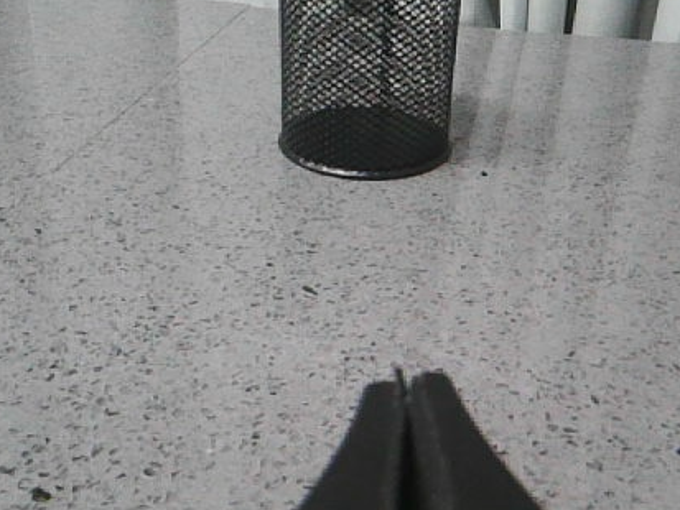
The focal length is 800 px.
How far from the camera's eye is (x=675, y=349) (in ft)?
0.820

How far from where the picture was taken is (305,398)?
230mm

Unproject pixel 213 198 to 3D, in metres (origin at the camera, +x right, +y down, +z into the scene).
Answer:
(-0.051, -0.023, 0.332)

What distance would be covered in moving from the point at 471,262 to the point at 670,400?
0.089 meters

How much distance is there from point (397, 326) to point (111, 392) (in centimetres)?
8.7

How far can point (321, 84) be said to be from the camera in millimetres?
336

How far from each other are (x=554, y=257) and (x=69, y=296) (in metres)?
0.169

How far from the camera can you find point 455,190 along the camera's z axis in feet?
1.126

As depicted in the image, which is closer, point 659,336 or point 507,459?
point 507,459

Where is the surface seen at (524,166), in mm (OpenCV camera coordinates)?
(85, -41, 367)

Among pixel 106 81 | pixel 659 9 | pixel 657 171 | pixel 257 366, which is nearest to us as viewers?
pixel 257 366

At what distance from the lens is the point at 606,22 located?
0.579 m

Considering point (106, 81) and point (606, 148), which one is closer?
point (606, 148)

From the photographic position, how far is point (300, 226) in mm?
314

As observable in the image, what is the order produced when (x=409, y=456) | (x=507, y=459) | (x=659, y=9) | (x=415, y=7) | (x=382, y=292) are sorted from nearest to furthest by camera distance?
(x=409, y=456), (x=507, y=459), (x=382, y=292), (x=415, y=7), (x=659, y=9)

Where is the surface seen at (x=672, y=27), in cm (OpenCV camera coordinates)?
(24.1, -16.6, 56.4)

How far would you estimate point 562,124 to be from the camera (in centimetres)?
41.3

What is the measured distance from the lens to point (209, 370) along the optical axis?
0.240 m

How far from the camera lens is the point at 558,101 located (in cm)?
44.5

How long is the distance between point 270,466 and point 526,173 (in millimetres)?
203

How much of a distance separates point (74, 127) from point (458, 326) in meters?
0.223

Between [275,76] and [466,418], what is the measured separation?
1.284 feet

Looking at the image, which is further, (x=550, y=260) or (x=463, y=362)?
(x=550, y=260)
